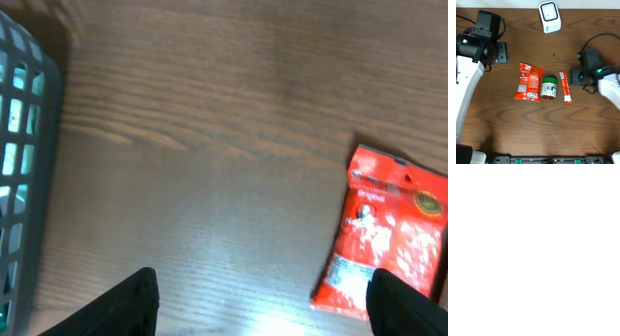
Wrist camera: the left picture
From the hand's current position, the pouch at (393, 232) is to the right.
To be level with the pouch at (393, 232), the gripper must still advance 16.5 cm.
